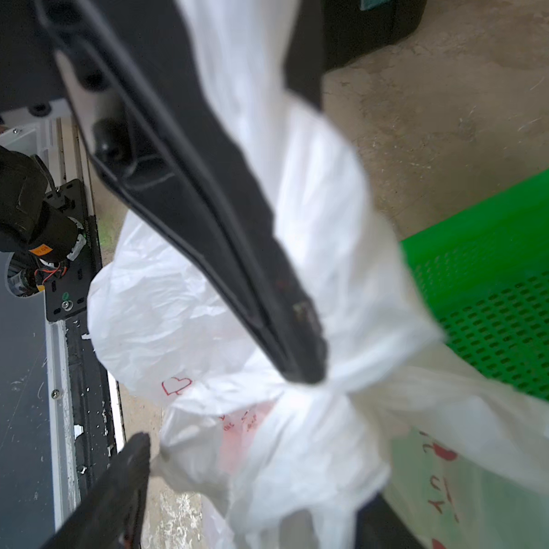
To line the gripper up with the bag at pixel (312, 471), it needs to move 0.6 in to the right.
